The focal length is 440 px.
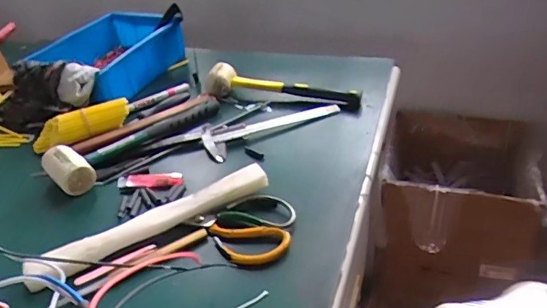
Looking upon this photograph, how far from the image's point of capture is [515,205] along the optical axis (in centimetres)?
101.9

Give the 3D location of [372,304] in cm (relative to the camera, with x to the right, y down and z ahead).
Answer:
(27.8, 42.2, 123.6)

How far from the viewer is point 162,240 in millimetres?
539

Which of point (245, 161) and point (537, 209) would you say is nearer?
point (245, 161)

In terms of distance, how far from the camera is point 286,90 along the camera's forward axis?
799mm

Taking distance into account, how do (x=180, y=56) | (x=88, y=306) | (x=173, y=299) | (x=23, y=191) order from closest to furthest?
1. (x=88, y=306)
2. (x=173, y=299)
3. (x=23, y=191)
4. (x=180, y=56)

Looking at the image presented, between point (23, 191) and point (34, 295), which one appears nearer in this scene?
point (34, 295)

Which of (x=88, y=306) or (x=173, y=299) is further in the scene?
(x=173, y=299)

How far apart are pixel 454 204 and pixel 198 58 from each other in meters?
0.675

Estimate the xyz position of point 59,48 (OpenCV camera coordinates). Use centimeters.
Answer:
(-53.5, -26.4, 110.5)

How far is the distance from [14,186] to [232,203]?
1.149ft

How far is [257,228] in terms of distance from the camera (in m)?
0.532

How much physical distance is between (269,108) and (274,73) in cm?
29.2

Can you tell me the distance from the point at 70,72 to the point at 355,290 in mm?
770

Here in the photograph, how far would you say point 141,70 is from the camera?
89.4cm

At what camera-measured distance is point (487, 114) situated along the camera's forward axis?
1.402 m

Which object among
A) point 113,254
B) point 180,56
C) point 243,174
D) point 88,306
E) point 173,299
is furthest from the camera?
point 180,56

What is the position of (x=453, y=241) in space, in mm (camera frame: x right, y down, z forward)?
(427, 208, 1047)

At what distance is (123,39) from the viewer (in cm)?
108.2

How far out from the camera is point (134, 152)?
2.250 feet

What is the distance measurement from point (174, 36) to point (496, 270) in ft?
3.213

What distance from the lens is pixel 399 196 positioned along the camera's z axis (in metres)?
1.108

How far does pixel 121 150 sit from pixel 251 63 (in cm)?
45.4
